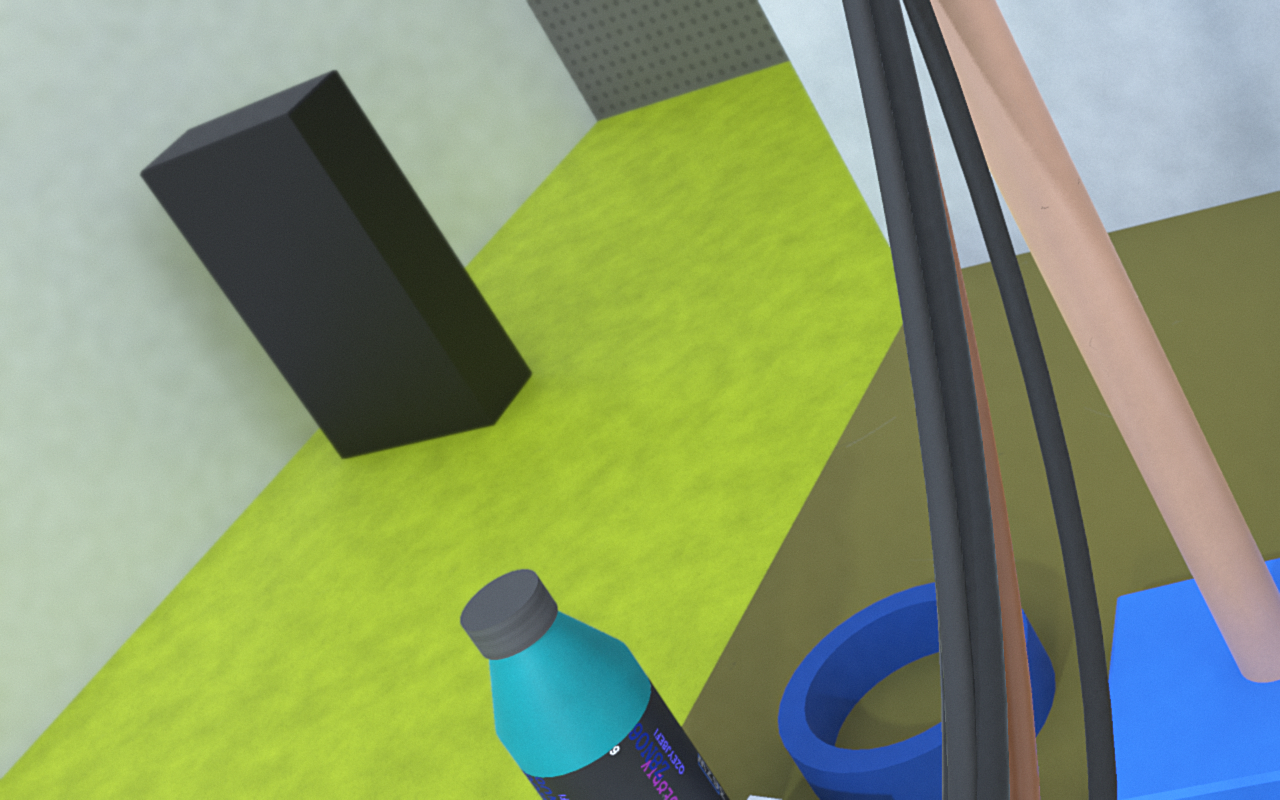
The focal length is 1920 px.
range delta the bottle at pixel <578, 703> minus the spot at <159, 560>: -2.6 m
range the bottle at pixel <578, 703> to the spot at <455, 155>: 3.3 m
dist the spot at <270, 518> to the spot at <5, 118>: 0.8 m
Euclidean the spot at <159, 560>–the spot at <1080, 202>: 2.9 m
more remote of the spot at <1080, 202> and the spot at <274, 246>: the spot at <274, 246>
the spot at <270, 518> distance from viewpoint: 3.3 m
